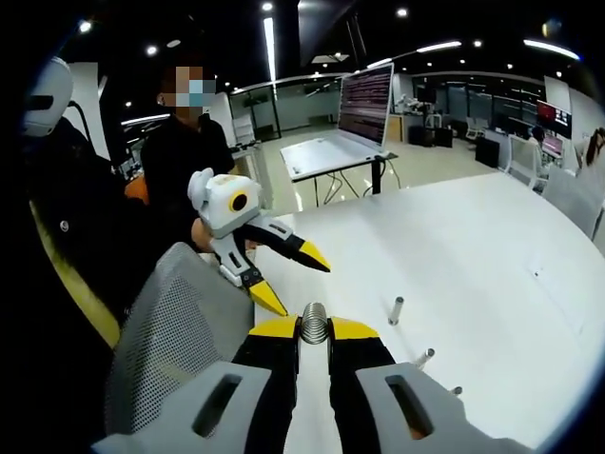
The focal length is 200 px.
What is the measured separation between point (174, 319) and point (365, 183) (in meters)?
2.585

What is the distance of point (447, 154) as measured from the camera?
3192mm

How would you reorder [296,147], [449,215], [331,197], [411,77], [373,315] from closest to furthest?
[373,315], [449,215], [296,147], [331,197], [411,77]

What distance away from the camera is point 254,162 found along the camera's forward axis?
6.835 feet

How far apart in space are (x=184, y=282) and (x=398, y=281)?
13.69 inches

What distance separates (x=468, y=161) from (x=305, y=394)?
4411mm

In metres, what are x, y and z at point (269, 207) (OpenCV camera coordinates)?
(-0.394, -0.229, 2.394)

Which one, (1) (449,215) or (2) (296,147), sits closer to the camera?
(1) (449,215)

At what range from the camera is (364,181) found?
8.382 ft

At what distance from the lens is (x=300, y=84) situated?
437.4 cm

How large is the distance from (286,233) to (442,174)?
305.1cm

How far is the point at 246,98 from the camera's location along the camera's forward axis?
457.2 centimetres

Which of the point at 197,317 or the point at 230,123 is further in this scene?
the point at 230,123

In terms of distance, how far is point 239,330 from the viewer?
0.291 m

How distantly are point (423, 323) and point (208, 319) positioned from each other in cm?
32.2

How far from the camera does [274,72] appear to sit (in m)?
4.090

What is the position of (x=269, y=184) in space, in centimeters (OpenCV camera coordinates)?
(-44.3, -57.6, 265.0)

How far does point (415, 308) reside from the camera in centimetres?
26.6

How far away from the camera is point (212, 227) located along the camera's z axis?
0.749ft

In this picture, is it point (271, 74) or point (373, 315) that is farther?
point (271, 74)

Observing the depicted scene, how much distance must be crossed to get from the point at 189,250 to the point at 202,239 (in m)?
0.027

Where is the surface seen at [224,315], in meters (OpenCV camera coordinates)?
(-0.124, 0.140, 0.282)

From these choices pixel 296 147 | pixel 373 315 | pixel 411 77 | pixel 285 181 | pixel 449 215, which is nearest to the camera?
pixel 373 315
